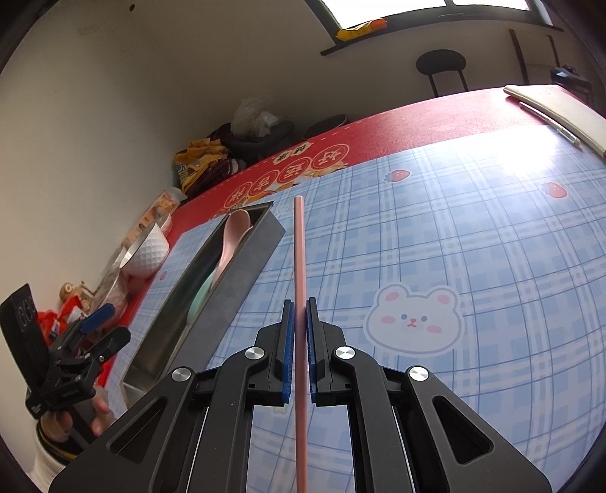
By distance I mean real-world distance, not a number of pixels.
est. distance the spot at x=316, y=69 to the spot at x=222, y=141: 0.572 m.
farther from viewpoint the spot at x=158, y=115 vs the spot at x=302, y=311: The spot at x=158, y=115.
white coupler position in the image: Not in the image.
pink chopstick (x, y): x=299, y=247
